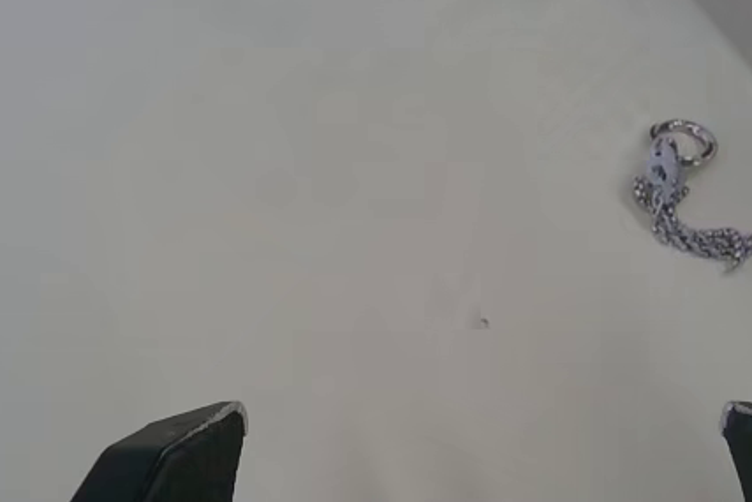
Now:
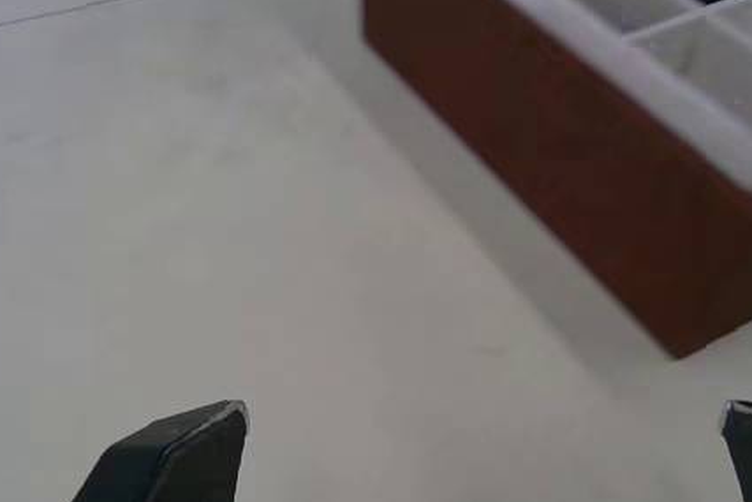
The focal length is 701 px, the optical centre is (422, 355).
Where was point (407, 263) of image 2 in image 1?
[680, 100]
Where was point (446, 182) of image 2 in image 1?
[713, 25]
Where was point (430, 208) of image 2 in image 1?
[699, 50]
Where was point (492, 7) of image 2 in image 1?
out of view
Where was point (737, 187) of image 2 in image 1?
out of view
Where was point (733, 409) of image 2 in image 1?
on the gripper
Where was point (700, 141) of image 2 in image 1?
out of view
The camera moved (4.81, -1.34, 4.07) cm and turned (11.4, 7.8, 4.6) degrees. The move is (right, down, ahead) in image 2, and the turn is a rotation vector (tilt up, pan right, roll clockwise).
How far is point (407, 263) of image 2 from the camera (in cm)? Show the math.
Match in image 1: (680, 100)
Lens distortion: small
Corrected for the turn = (680, 100) rotated by (-11.4, -7.8, -4.6) degrees = (552, 241)
Parallax in x = 552 - 407 = 145 px
Pixels from centre = 552 - 422 = 130 px
Depth = (focal length * move right - pixels from centre * move ahead) / parallax = (701 * 4.81 - 130 * 4.07) / 145 = (3371.81 - 529.1) / 145 = 2842.71 / 145 = 19.6 cm
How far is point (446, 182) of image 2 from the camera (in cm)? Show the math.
Match in image 1: (713, 25)
Lens distortion: small
Corrected for the turn = (713, 25) rotated by (-11.4, -7.8, -4.6) degrees = (572, 177)
Parallax in x = 572 - 446 = 126 px
Pixels from centre = 572 - 422 = 150 px
Depth = (focal length * move right - pixels from centre * move ahead) / parallax = (701 * 4.81 - 150 * 4.07) / 126 = (3371.81 - 610.5) / 126 = 2761.31 / 126 = 21.9 cm
